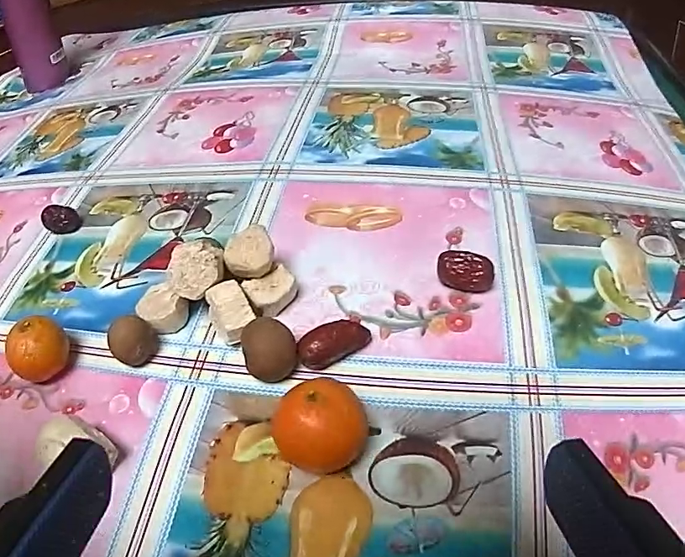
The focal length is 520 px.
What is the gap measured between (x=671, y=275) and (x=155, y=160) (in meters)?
0.35

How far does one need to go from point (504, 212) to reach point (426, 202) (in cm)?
4.6

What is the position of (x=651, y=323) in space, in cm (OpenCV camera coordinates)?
(15.2, 2.1, 22.1)

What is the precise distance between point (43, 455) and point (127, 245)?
138mm

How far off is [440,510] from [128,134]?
0.37 m

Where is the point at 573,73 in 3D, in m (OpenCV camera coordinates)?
(0.222, -0.196, 0.433)

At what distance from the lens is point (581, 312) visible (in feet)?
0.75

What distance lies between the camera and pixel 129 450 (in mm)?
190

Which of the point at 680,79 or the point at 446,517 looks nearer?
the point at 446,517

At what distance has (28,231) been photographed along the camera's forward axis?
0.31 m

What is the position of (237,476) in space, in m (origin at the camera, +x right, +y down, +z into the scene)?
(-0.039, 0.074, 0.182)

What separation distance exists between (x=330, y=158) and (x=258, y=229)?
0.12 metres

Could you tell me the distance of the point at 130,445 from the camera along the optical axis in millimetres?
192

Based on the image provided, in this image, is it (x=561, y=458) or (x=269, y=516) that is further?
(x=269, y=516)

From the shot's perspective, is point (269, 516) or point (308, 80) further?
point (308, 80)

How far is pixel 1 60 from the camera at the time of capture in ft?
3.95

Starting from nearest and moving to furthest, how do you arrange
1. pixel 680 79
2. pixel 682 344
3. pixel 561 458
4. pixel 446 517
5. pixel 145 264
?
pixel 561 458 → pixel 446 517 → pixel 682 344 → pixel 145 264 → pixel 680 79

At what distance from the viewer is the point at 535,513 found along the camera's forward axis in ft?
0.53

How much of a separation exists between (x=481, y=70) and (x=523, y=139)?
12.7cm

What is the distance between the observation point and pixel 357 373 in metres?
0.21

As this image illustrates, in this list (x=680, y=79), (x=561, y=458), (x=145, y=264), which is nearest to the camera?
(x=561, y=458)

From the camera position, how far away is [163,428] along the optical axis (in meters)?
0.20

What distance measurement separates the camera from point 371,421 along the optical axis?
0.20 meters
